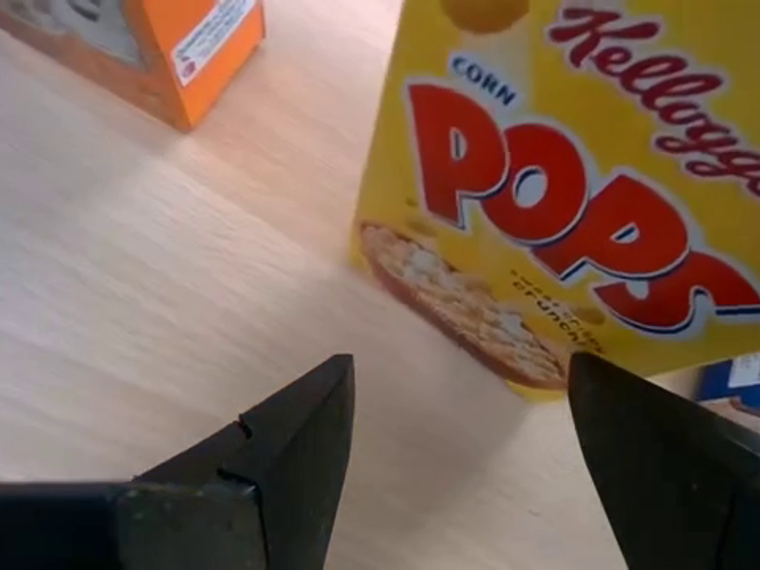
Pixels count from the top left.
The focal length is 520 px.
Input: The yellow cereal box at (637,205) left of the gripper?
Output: No
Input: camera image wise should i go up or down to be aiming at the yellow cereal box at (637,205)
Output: Up
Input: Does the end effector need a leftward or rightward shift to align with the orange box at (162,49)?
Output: Left
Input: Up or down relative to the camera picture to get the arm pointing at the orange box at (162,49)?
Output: Up
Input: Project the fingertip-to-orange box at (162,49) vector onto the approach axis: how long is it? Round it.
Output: 4 cm
